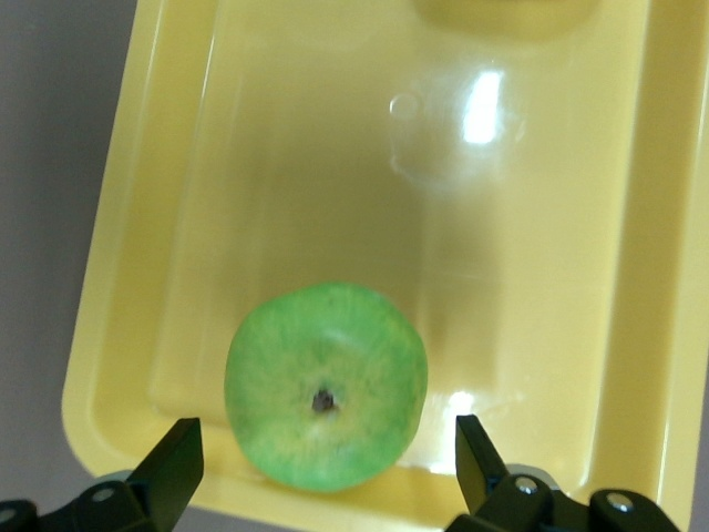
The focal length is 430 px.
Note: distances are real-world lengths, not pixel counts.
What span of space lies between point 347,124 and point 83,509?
18.3cm

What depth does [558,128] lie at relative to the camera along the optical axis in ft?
0.67

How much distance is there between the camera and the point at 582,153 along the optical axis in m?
0.20

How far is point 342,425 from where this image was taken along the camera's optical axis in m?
0.14

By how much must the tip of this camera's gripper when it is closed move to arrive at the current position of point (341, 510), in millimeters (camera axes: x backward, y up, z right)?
(-10, -39, 5)

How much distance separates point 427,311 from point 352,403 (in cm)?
8.0

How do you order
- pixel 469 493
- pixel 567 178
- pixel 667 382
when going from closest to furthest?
pixel 469 493 < pixel 667 382 < pixel 567 178

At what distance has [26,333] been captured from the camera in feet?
0.74

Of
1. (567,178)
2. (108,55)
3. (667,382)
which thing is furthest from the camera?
(108,55)

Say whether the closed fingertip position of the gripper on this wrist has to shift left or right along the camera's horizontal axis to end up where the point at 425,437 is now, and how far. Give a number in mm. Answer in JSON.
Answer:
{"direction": "right", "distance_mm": 43}

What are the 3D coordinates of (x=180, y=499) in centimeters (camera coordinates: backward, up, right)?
(-12.9, -7.0, -5.4)

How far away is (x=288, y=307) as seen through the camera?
145 mm

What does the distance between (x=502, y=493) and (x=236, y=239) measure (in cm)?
16.4

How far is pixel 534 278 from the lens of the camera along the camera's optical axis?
20.1cm

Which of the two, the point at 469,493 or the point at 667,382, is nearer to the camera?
the point at 469,493

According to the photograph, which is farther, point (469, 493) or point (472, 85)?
point (472, 85)

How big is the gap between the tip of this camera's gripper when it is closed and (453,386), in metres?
0.07

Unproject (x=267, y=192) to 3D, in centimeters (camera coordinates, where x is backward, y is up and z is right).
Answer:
(-21.7, 3.8, -4.5)

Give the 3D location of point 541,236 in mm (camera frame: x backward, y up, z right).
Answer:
(-202, 15, 87)

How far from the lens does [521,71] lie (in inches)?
8.21

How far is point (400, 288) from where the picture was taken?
207 millimetres

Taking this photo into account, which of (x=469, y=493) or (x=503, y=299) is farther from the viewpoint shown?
(x=503, y=299)

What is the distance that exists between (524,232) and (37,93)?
0.27 meters

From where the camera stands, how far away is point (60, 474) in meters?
0.22

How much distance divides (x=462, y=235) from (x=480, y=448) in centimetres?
10.8

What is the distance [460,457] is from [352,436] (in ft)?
0.12

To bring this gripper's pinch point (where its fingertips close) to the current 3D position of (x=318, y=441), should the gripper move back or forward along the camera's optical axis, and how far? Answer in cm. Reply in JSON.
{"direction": "back", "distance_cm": 2.7}
